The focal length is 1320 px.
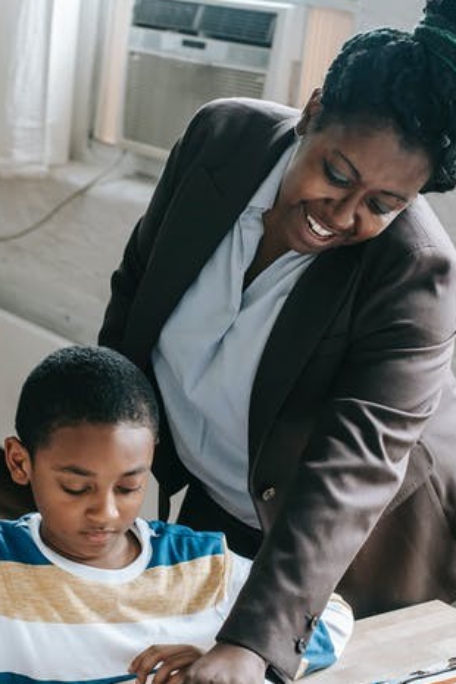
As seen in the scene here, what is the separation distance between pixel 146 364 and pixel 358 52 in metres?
0.58

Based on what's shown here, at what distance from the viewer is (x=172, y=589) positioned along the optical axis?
156 cm

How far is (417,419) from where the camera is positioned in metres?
1.61

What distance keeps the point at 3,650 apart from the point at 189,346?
0.56 meters

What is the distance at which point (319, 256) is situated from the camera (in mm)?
1704

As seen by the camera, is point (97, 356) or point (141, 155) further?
point (141, 155)

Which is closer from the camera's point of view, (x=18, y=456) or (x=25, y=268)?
(x=18, y=456)

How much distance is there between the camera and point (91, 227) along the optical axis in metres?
3.63

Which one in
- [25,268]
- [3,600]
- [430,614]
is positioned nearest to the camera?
[3,600]

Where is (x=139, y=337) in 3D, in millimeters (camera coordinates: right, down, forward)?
(-127, -6, 1881)

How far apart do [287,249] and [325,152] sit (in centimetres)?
27

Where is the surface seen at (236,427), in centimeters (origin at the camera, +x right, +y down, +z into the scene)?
(1, 12, 182)

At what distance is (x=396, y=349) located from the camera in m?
1.60

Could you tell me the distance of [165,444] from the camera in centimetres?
193

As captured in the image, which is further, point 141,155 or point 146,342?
point 141,155

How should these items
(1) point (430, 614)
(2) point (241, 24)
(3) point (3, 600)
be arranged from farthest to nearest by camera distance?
(2) point (241, 24) > (1) point (430, 614) > (3) point (3, 600)

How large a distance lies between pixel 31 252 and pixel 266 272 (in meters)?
2.19

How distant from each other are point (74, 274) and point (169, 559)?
2213 millimetres

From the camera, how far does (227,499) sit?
1.90 m

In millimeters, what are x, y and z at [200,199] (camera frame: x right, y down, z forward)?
(-38, -200, 1850)

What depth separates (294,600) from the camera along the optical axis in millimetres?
1439

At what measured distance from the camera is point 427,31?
59.0 inches

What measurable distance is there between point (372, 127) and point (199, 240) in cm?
41
